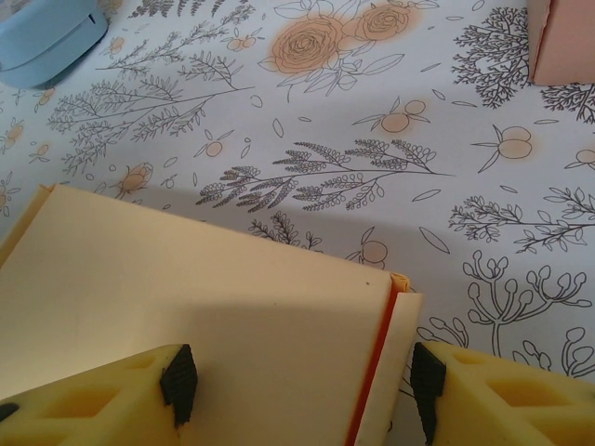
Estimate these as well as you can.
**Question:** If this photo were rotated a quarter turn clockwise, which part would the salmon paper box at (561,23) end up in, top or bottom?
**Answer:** bottom

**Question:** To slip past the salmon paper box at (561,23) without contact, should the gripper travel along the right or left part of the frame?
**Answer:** left

